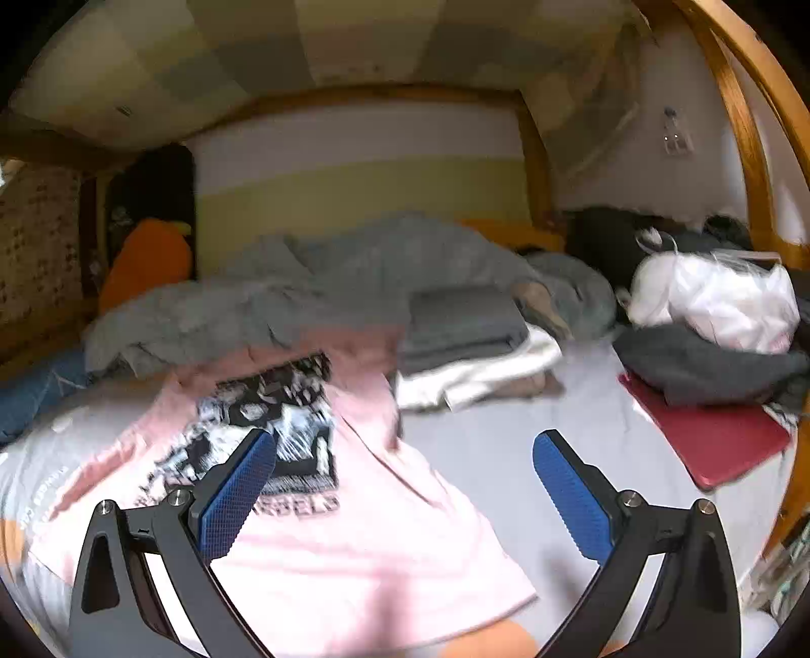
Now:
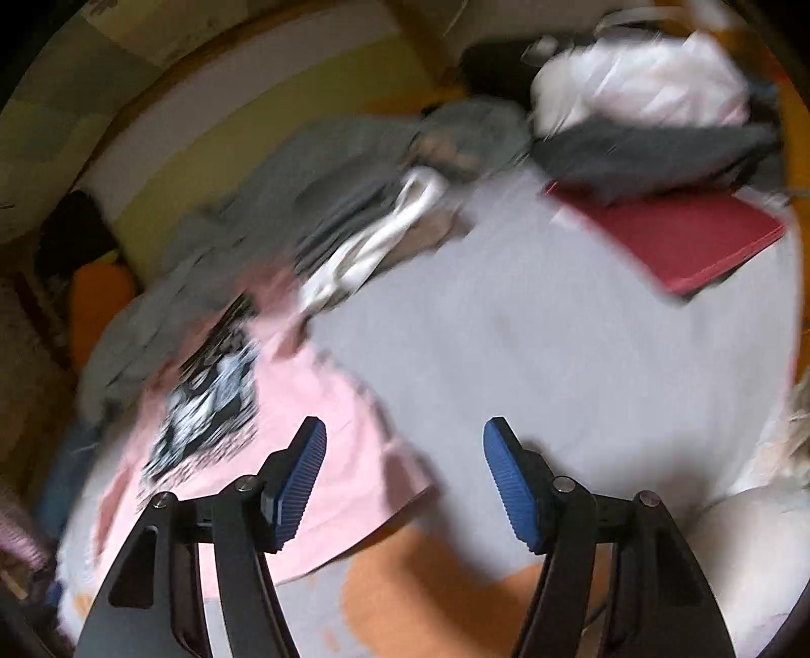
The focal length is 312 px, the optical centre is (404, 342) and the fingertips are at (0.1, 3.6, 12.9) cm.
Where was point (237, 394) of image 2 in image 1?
[312, 456]
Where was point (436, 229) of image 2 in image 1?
[534, 383]
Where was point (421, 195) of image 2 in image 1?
[543, 354]
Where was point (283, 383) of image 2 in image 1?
[381, 473]
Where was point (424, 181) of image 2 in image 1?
[551, 344]
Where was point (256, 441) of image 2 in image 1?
[338, 517]
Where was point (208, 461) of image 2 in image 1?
[268, 509]
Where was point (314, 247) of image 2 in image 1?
[430, 354]
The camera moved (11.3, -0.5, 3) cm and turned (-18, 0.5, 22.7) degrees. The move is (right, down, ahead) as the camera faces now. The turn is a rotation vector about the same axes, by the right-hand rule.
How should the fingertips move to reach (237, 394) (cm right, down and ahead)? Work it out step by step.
Match in image 1: (312, 456)
Lens distortion: too large to triangulate
Estimated depth ≈ 30.1 cm
Right of the camera ≈ -18.1 cm
Down from the camera ≈ 5.6 cm
Offset = (right, down, depth) - fingertips = (-18.1, 5.6, 30.1) - (0.1, 3.6, 12.9) = (-18.2, 2.0, 17.2) cm
Between the fingers? no
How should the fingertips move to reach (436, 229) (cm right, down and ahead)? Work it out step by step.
Match in image 1: (534, 383)
Lens distortion: too large to triangulate
Estimated depth ≈ 33.5 cm
Right of the camera ≈ 3.6 cm
Down from the camera ≈ -12.8 cm
Offset = (right, down, depth) - fingertips = (3.6, -12.8, 33.5) - (0.1, 3.6, 12.9) = (3.5, -16.4, 20.6) cm
Between the fingers? no
